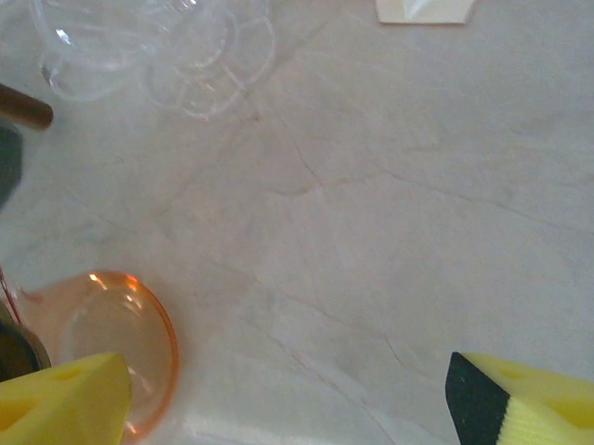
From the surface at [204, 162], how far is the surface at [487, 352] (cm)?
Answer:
18.6 cm.
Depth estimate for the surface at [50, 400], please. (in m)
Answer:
0.066 m.
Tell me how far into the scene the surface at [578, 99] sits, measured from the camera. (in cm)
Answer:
19.7 cm.
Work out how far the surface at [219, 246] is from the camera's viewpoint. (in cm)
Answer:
23.7 cm.
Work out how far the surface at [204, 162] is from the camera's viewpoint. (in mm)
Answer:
245 mm.
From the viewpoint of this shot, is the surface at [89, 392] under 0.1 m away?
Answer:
Yes.
